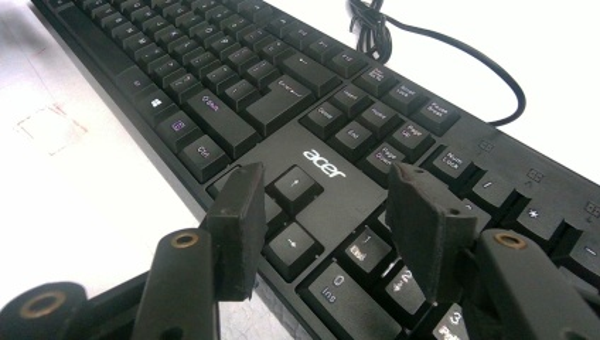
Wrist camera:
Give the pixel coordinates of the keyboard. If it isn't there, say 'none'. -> x=283, y=91
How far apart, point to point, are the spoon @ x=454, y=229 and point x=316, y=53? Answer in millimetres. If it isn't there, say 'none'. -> none
